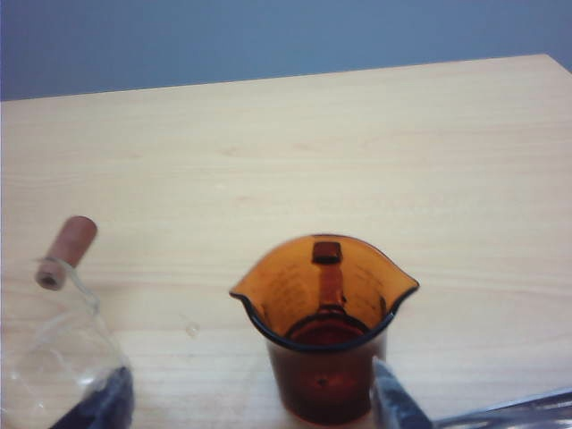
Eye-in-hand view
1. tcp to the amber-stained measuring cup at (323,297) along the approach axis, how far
0.080 metres
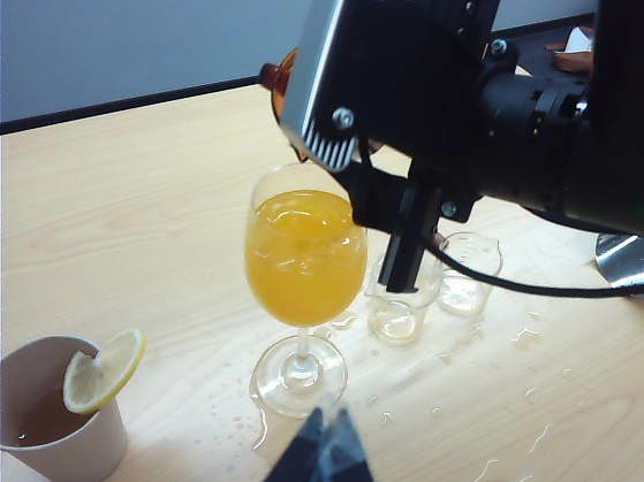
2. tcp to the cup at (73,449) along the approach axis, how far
0.138 metres
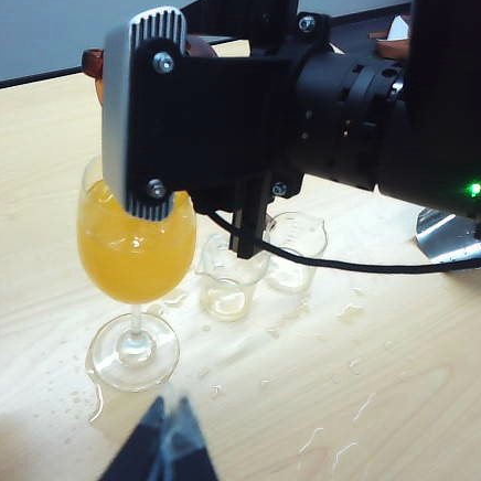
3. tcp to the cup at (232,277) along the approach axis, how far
0.344 metres
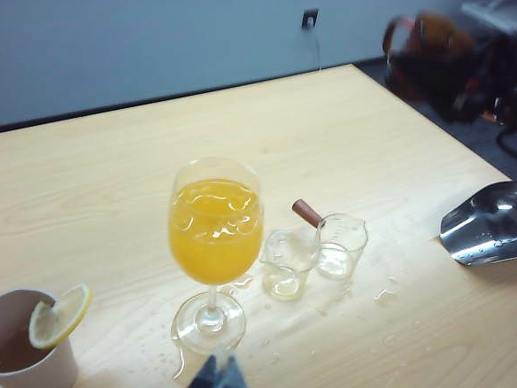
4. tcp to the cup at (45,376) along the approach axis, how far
0.150 metres
